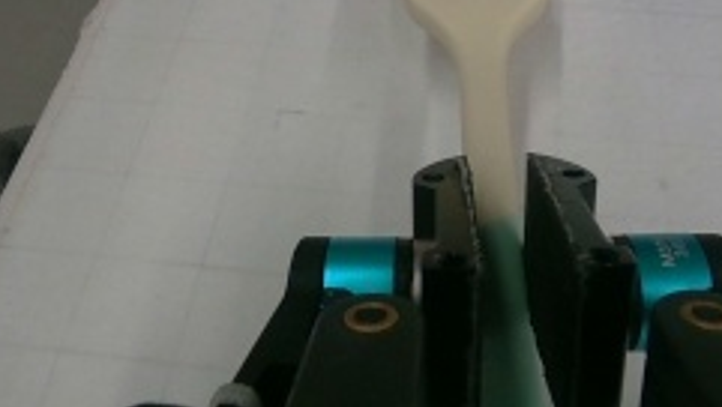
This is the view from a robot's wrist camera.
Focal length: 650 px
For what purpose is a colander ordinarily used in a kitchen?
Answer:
Draining liquid from food
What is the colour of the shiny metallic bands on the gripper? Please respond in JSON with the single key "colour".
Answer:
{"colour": "teal"}
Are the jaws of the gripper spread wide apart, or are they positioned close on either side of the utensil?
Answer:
Close on either side
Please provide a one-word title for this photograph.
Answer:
Gripper
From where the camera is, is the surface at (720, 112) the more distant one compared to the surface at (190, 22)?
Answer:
No.
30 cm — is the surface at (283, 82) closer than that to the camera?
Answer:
Yes.
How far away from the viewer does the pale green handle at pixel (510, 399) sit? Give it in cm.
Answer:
9 cm.
